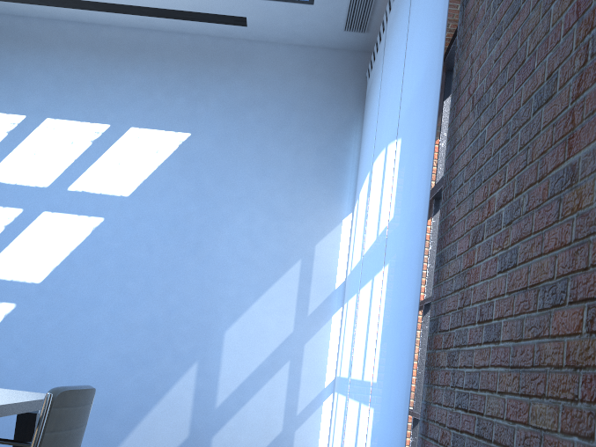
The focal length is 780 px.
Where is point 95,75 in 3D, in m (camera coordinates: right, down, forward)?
(-1.84, -1.34, 7.17)

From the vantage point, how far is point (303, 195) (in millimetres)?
7019

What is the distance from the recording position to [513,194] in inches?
85.6

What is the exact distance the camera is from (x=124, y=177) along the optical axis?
23.0ft

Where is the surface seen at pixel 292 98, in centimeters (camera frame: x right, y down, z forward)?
(-5, -112, 718)

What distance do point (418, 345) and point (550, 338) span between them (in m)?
4.40

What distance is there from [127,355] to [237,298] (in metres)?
1.09

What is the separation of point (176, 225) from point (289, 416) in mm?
1959

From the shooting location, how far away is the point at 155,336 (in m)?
6.75

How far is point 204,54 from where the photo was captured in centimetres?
723

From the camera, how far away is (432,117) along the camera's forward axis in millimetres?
3243

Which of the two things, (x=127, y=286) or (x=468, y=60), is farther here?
(x=127, y=286)

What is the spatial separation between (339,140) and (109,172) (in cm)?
208

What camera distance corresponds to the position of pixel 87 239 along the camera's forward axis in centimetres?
690

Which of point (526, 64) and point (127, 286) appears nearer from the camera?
point (526, 64)

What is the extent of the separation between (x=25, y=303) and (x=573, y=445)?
6046mm

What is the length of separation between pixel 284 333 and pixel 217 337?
59cm

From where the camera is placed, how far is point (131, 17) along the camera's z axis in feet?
23.1

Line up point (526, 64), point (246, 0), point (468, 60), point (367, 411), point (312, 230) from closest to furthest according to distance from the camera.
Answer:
point (526, 64)
point (468, 60)
point (367, 411)
point (246, 0)
point (312, 230)

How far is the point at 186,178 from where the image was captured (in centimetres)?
702

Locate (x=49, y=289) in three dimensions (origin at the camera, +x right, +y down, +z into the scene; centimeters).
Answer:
(-220, 58, 681)

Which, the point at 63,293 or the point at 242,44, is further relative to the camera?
the point at 242,44

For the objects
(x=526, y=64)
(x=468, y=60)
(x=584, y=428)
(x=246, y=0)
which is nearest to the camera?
(x=584, y=428)
